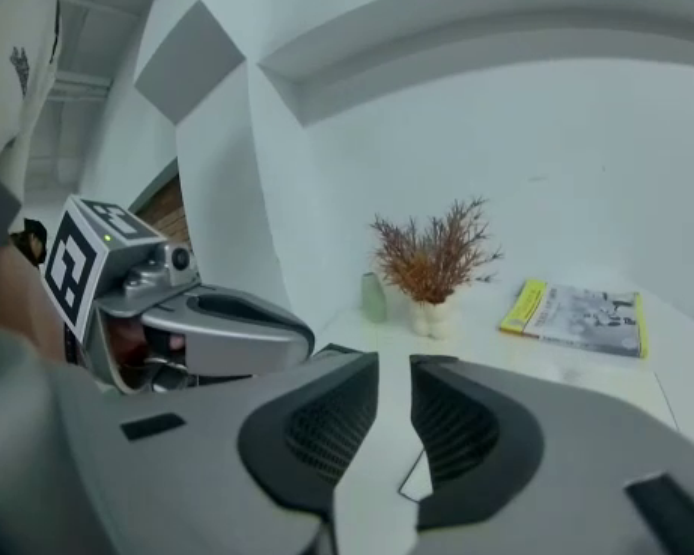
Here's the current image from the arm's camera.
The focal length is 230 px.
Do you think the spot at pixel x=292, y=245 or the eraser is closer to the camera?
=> No eraser in this image
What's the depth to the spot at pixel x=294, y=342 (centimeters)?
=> 14.0
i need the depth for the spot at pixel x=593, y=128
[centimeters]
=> 24.8
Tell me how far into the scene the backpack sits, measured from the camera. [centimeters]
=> Not visible
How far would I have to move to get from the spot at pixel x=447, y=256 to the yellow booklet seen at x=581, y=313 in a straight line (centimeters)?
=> 28.6
